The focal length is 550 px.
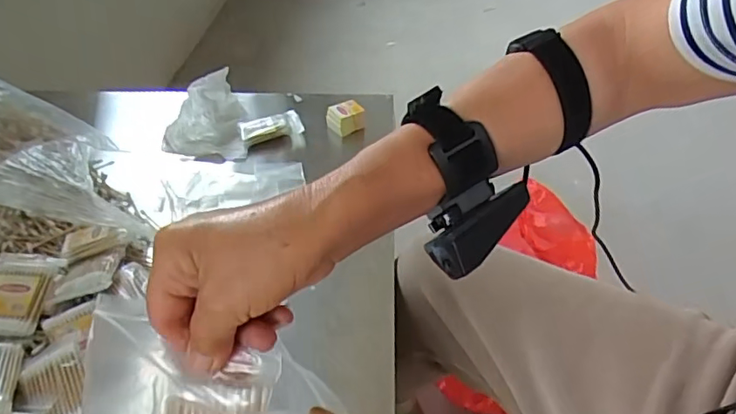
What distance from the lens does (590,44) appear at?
0.313m

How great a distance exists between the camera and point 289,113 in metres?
0.843

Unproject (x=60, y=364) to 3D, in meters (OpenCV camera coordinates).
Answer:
(-0.270, 0.138, 0.489)

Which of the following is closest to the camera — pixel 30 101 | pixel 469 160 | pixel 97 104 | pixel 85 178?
pixel 469 160

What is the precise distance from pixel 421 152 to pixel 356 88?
2395 mm

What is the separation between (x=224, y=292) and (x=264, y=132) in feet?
1.853

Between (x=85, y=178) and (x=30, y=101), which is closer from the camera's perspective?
(x=85, y=178)

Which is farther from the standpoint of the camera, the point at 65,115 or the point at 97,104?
the point at 97,104

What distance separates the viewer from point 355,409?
1.797ft

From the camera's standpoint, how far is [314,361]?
0.555 meters

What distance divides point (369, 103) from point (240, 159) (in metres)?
0.248

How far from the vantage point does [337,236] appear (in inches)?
10.76

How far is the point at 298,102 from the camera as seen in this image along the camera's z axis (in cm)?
89.8

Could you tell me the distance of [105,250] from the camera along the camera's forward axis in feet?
1.999

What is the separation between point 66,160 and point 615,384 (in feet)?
1.927

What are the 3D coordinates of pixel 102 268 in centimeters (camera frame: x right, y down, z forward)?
(-27.4, 6.3, 56.9)

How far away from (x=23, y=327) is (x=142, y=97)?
508mm

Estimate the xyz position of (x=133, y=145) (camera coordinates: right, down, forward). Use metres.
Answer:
(-0.413, -0.110, 0.965)

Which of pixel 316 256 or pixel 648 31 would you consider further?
pixel 648 31

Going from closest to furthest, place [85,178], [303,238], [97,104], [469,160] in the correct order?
[303,238]
[469,160]
[85,178]
[97,104]

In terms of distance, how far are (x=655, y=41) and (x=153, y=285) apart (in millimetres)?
304

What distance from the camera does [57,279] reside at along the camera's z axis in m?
0.577

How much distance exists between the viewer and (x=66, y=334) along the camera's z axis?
0.518 meters
